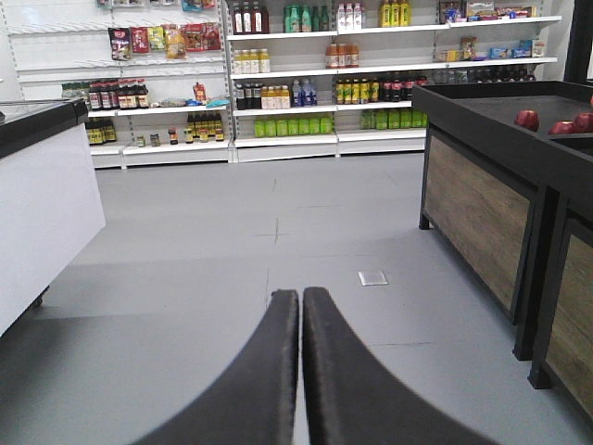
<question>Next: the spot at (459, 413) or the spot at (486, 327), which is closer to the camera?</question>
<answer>The closer one is the spot at (459, 413).</answer>
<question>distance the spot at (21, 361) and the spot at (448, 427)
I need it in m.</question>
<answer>It comes to 1.90 meters.</answer>
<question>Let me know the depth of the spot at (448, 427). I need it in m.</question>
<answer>The depth is 0.07 meters.</answer>
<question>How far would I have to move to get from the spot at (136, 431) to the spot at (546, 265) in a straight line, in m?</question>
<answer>About 1.27 meters.</answer>
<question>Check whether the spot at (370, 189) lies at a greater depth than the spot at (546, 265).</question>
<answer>Yes.</answer>
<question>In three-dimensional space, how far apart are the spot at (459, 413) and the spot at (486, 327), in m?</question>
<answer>0.45 meters or so.</answer>
